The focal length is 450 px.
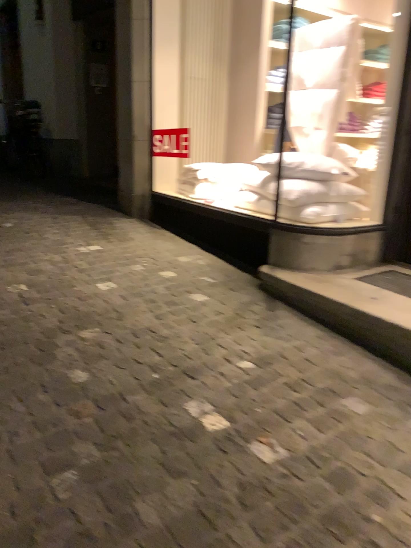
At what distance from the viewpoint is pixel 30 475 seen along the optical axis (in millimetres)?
1423

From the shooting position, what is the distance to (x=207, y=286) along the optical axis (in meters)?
3.00

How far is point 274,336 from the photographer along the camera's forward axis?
2.40 m

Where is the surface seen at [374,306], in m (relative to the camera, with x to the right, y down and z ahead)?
(0.91, 0.20, 2.41)

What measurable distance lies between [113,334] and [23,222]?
2347mm

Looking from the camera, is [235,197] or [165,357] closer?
[165,357]

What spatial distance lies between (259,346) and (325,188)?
1.33m

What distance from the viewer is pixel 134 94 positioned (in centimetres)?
439

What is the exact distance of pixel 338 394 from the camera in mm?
1932

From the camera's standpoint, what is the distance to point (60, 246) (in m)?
3.58

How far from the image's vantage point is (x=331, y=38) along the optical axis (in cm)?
347

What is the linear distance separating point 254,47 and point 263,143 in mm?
928

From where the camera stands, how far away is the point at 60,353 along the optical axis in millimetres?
2123

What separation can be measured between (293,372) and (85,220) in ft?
9.62

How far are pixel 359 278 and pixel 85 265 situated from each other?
6.12ft

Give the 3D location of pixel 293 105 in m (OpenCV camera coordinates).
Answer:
(0.76, -1.41, 3.88)

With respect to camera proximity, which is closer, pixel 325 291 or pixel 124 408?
pixel 124 408

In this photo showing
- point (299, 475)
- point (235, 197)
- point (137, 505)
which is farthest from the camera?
point (235, 197)

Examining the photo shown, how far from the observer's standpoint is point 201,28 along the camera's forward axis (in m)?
4.47

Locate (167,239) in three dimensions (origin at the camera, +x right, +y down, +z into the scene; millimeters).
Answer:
(-333, -249, 3977)

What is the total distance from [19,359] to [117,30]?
3.61 metres

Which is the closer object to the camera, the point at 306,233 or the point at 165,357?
the point at 165,357

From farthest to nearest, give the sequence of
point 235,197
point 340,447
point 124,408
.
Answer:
point 235,197 → point 124,408 → point 340,447
